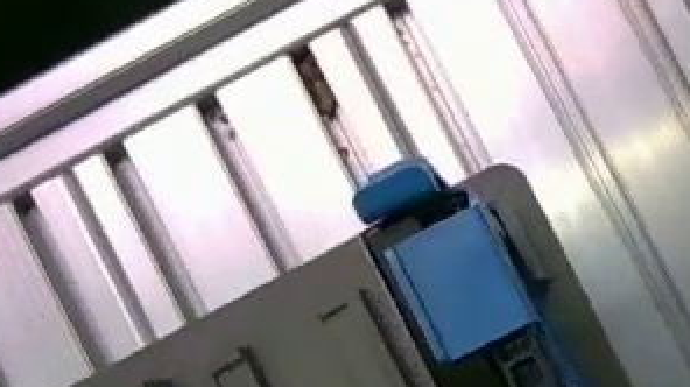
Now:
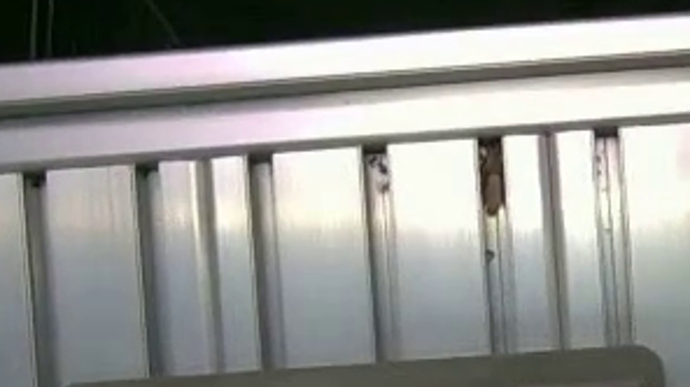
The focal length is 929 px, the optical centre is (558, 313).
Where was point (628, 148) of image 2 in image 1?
[417, 8]
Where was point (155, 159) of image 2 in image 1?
[25, 190]
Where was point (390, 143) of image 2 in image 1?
[217, 90]
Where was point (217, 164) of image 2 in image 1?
[79, 170]
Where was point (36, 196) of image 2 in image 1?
out of view
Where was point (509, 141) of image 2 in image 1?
[316, 45]
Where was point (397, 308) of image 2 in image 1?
[282, 226]
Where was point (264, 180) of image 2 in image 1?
[128, 170]
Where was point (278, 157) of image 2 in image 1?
[128, 142]
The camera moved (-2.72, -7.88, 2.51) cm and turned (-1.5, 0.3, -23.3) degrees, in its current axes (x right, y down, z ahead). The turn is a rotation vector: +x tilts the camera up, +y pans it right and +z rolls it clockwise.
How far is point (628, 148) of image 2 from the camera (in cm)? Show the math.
Same point in image 1: (417, 8)
Lens distortion: small
With the camera's turn undone = (417, 8) rotated by (1.5, -0.3, 23.3) degrees = (549, -51)
Shift in y = -51 − 148 = -199 px
Pixels from centre = -51 − 313 = -364 px
Depth = (focal length × move down − pixels from centre × move ahead) / shift = (929 × (-7.88) − (-364) × 2.51) / (-199) = (-7320.52 − (-913.64)) / (-199) = -6406.88 / (-199) = 32.2 cm
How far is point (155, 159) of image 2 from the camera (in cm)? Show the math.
Same point in image 1: (25, 190)
Lens distortion: small
With the camera's turn undone = (25, 190) rotated by (1.5, -0.3, 23.3) degrees = (113, -39)
Shift in y = -39 − 159 = -198 px
Pixels from centre = -39 − 313 = -352 px
Depth = (focal length × move down − pixels from centre × move ahead) / shift = (929 × (-7.88) − (-352) × 2.51) / (-198) = (-7320.52 − (-883.52)) / (-198) = -6437 / (-198) = 32.5 cm
